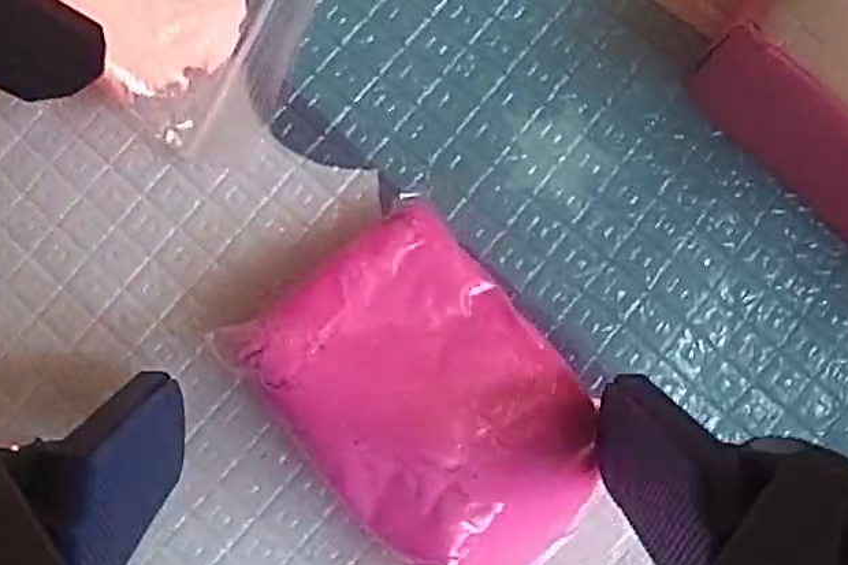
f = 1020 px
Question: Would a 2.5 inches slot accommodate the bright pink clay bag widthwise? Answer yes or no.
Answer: Yes.

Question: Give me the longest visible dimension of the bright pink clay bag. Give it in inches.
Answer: close to 2.3 inches

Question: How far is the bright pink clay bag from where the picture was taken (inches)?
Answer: It's roughly 6.1 inches from the lens.

